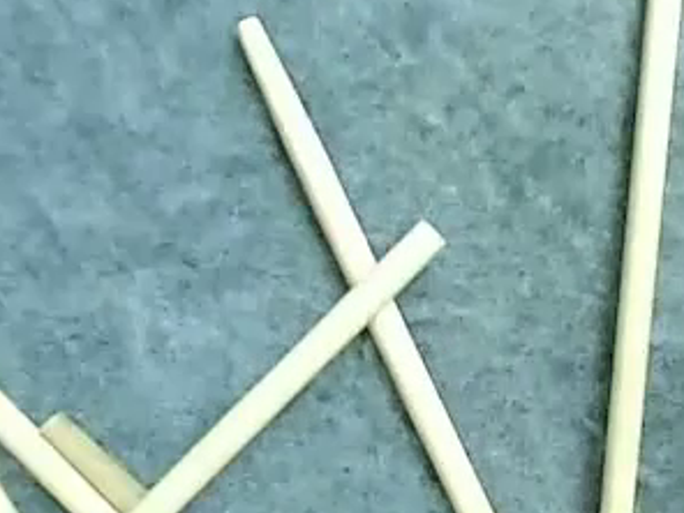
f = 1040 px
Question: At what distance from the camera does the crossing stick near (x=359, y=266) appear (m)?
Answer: About 0.174 m

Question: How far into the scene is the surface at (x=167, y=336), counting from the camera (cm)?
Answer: About 18.2 cm

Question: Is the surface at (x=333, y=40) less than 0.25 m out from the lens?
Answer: Yes

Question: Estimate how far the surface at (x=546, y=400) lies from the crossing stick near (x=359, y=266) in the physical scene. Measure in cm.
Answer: About 3.9 cm

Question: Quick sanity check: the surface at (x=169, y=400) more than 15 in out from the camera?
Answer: No

